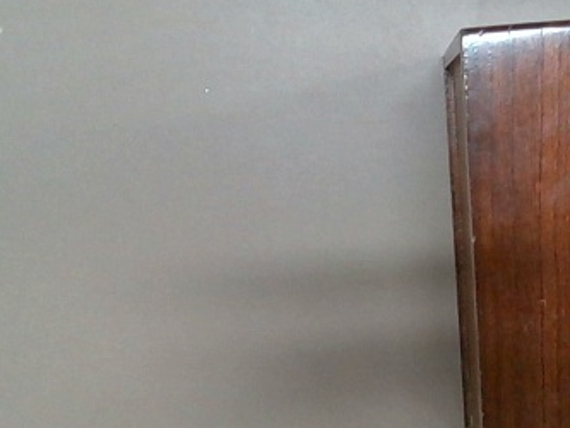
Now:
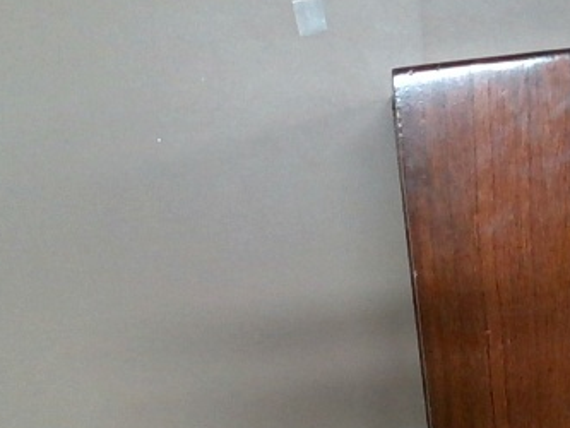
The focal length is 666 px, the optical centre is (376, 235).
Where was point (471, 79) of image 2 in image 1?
[542, 43]
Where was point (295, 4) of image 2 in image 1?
out of view
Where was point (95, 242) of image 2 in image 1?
[140, 191]
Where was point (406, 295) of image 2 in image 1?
[449, 256]
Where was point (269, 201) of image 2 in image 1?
[315, 157]
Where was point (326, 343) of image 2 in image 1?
[365, 301]
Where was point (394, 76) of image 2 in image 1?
[463, 36]
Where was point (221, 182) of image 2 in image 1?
[268, 136]
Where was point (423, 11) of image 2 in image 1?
out of view
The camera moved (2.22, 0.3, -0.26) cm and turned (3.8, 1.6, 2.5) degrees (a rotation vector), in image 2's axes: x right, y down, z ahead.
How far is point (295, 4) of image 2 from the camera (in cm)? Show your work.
Match in image 1: out of view, so can't triangulate
Depth ≈ 54.9 cm
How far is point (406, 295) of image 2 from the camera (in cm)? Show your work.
Match in image 1: (449, 256)
Lens distortion: small
With the camera's turn undone = (449, 256) rotated by (-3.8, -1.6, -2.5) degrees = (432, 297)
Shift in x = 432 - 406 = 26 px
Pixels from centre = 432 - 376 = 56 px
Depth = (focal length * move right - pixels from centre * move ahead) / shift = (666 * 2.22 - 56 * (-0.26)) / 26 = (1478.52 - (-14.56)) / 26 = 1493.08 / 26 = 57.4 cm
